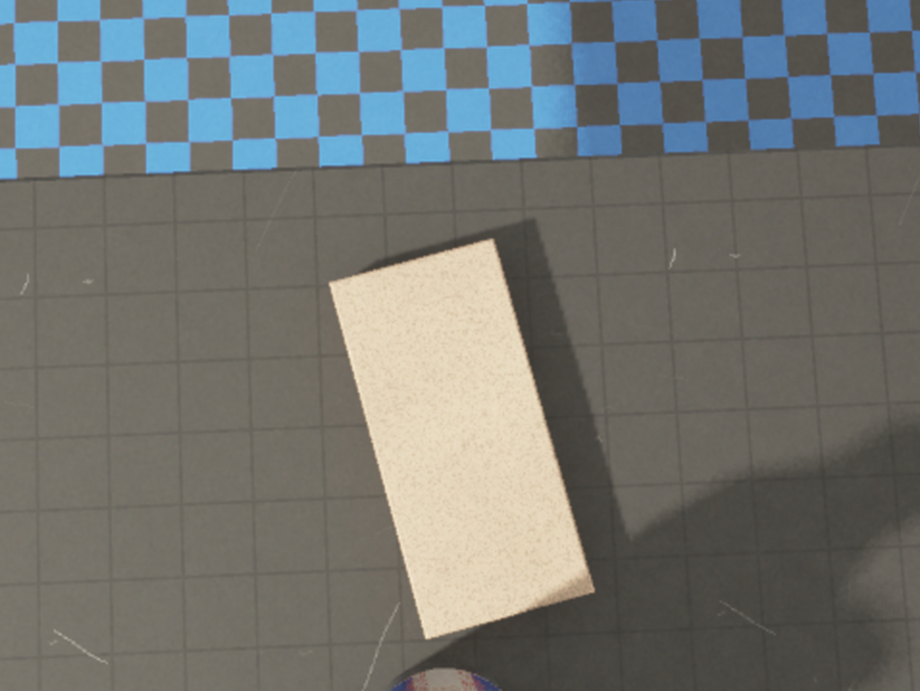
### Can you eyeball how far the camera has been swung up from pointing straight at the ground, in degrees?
Approximately 7 degrees

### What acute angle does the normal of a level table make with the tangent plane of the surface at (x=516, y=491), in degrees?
Approximately 90 degrees

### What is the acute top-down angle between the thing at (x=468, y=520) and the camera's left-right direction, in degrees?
Approximately 74 degrees

